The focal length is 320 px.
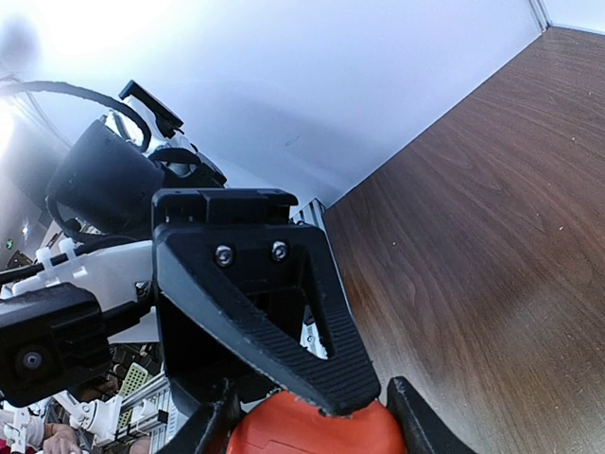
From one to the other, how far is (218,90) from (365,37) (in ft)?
0.972

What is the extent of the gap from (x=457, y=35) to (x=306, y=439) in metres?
0.722

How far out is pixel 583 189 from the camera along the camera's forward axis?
0.285m

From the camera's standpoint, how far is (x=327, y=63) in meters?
0.552

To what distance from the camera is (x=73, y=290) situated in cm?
9.6

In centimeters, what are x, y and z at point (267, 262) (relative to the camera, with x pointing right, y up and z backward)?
(-1.5, -1.4, -11.9)

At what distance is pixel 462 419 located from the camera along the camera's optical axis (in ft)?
0.820

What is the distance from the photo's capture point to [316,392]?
76 mm

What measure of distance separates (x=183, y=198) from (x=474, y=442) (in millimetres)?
318

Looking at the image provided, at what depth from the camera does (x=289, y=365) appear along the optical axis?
80 mm

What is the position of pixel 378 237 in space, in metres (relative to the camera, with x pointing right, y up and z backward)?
(0.114, -0.020, -0.505)

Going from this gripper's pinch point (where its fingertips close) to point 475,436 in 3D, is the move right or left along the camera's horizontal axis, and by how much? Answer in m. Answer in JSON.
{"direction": "right", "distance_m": 0.158}

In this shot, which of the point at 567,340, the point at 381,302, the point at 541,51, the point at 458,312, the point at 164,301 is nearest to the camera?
the point at 164,301

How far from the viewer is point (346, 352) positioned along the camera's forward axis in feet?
0.294

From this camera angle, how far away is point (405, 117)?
0.627m

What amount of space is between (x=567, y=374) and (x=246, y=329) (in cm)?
29.9

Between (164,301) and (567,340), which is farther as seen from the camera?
(567,340)

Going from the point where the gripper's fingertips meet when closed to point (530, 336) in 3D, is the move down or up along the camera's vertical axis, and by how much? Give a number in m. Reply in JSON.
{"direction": "down", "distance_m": 0.056}

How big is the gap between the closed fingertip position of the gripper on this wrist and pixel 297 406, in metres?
0.012

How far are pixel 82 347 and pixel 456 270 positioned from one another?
0.384 meters

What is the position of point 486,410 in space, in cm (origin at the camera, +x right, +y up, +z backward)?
(17.3, -17.8, -24.0)

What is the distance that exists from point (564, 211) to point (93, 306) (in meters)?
0.431

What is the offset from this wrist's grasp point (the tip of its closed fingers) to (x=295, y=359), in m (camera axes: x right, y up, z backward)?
(-0.005, 0.018, 0.010)

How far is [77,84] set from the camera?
1.603 feet

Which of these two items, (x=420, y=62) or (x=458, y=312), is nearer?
(x=458, y=312)

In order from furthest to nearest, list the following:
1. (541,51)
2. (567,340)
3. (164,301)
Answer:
(541,51) > (567,340) > (164,301)

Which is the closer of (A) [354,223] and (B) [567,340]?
(B) [567,340]
